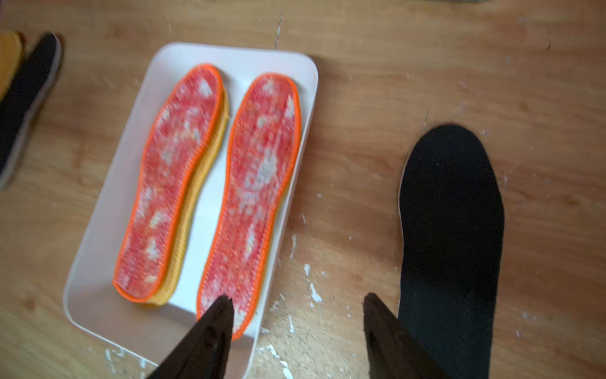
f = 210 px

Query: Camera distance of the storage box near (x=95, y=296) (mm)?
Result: Roughly 209 mm.
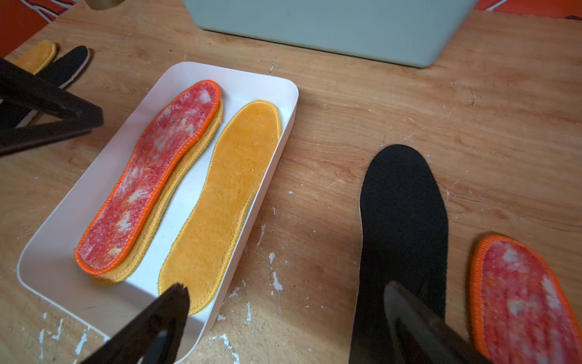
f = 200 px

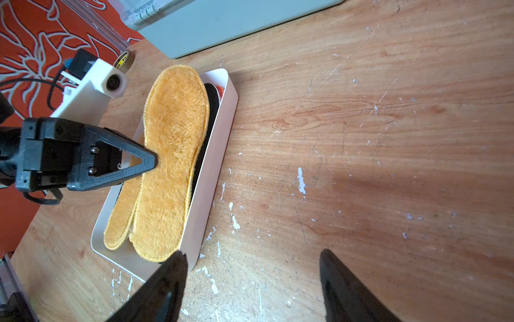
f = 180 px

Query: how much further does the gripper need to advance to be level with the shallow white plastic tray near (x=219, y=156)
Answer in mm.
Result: It's 162 mm.
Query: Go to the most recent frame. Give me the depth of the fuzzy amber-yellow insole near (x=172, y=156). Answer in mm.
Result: It's 226 mm away.
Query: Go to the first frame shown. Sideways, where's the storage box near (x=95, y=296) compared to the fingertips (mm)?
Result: My estimate is 199 mm to the left.
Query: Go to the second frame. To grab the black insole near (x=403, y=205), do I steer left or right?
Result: Right, I think.
